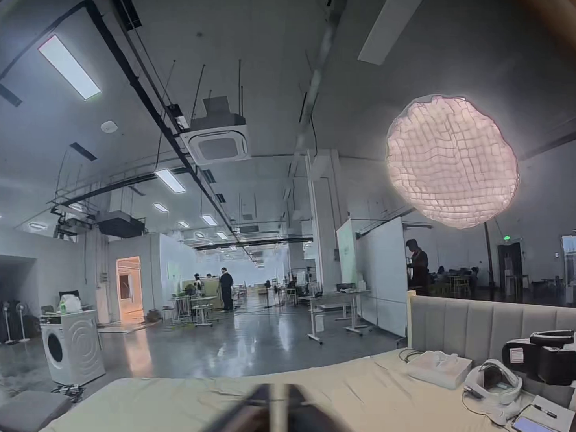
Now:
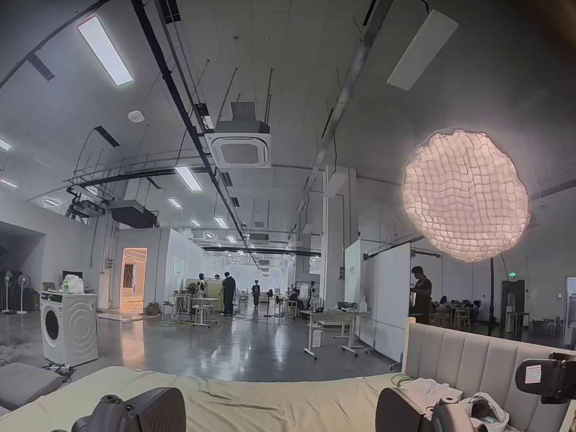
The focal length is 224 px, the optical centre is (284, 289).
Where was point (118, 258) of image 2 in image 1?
[111, 270]
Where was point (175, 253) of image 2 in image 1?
[168, 258]
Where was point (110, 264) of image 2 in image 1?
[104, 277]
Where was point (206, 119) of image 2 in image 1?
[180, 119]
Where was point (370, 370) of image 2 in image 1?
[376, 347]
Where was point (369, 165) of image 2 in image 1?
[350, 143]
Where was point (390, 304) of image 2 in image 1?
[388, 280]
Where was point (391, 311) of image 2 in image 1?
[390, 287]
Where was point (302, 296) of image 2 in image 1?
[300, 283]
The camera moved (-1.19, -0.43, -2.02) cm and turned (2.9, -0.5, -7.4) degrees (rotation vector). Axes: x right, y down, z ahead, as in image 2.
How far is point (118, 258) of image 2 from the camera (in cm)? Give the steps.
Match in image 1: (111, 270)
Lens distortion: too large to triangulate
Depth by eye ≈ 645.4 cm
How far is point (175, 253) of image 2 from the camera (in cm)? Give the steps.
Match in image 1: (168, 258)
Lens distortion: too large to triangulate
Depth by eye ≈ 706.2 cm
